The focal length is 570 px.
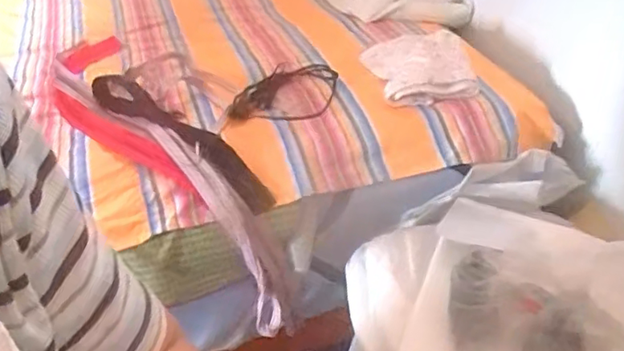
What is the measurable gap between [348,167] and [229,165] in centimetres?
14.5

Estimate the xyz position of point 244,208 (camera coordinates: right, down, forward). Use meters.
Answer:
(-0.077, 0.038, 0.653)

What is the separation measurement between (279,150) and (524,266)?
0.984ft

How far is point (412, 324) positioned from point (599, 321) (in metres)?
0.176

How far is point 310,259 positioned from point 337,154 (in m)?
0.131

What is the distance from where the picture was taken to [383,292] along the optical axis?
2.128ft

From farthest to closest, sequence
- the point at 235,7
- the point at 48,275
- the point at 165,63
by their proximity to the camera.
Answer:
the point at 235,7
the point at 165,63
the point at 48,275

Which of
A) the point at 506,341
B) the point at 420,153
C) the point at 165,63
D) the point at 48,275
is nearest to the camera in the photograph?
the point at 48,275

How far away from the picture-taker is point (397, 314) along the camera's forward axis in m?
0.620

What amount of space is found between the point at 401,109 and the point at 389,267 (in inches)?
8.24

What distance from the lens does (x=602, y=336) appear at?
49.5 cm

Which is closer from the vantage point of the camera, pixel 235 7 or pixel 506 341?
pixel 506 341

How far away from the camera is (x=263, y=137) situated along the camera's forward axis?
27.53 inches

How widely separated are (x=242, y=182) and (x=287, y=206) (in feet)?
0.212

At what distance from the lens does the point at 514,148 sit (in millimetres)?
729

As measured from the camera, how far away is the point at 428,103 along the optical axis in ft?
2.422

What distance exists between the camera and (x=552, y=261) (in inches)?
21.76

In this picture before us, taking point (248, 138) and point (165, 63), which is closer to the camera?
point (248, 138)

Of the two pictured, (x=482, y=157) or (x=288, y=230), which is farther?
(x=482, y=157)

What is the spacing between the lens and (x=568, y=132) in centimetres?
76.8

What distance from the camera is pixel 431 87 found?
28.82 inches

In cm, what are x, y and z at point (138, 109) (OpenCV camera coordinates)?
(-23.6, -8.9, 76.6)

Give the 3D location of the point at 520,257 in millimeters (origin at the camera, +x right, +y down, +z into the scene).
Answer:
(199, 78, 558)
